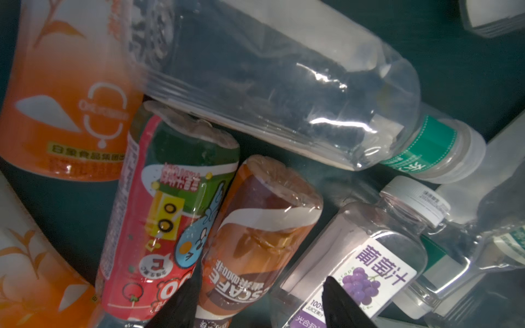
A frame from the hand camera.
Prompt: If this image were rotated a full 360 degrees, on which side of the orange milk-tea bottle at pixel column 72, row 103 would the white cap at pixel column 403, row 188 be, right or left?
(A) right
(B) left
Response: A

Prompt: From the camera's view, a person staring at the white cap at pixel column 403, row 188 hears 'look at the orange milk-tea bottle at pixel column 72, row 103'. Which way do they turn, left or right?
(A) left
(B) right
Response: A

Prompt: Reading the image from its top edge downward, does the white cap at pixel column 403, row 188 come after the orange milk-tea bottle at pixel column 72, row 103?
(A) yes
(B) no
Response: A

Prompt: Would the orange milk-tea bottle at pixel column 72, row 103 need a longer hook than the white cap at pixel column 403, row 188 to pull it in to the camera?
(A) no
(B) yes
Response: A

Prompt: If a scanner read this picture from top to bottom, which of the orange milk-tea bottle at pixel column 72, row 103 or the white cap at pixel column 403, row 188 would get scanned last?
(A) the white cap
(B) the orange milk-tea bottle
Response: A

